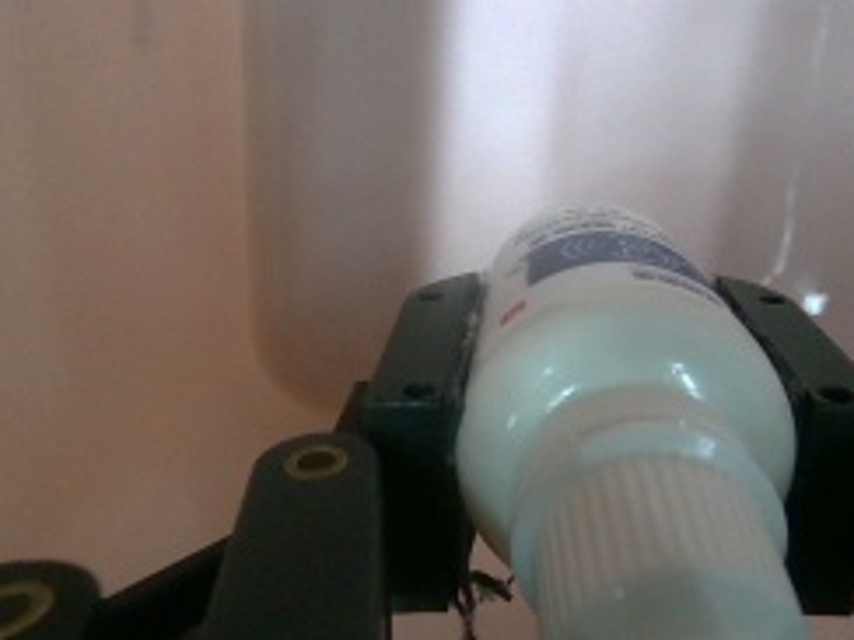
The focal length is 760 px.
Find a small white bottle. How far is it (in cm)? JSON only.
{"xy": [614, 428], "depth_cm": 6.5}
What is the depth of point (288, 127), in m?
0.142
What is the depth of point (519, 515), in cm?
6.6
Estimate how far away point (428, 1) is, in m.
0.134
